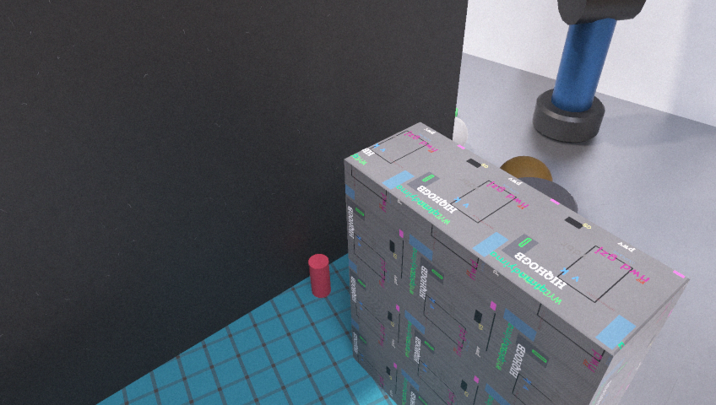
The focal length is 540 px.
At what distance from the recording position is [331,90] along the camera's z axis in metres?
0.392

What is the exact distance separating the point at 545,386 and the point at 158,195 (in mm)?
250

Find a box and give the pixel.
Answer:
[490,283]

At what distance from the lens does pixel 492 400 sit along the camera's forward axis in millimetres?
283

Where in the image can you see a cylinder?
[319, 275]

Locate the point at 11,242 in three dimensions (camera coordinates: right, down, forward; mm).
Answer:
(-191, 22, 296)

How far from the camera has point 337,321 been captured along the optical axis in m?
0.452

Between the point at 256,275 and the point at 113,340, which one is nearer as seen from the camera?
the point at 113,340

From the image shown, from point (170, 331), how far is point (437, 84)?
0.299 m

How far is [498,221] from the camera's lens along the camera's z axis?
0.256 m

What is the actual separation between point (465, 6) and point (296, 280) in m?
0.276

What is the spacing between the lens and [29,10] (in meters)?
0.246

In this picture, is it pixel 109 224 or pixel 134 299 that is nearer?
pixel 109 224

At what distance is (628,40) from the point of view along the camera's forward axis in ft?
2.222

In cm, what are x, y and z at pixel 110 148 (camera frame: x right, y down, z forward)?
(-14.1, -3.1, 30.5)

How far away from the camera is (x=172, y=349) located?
42.2 centimetres

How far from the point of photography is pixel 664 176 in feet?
1.949

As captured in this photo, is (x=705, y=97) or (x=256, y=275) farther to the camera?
(x=705, y=97)

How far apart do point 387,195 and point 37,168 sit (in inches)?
7.32
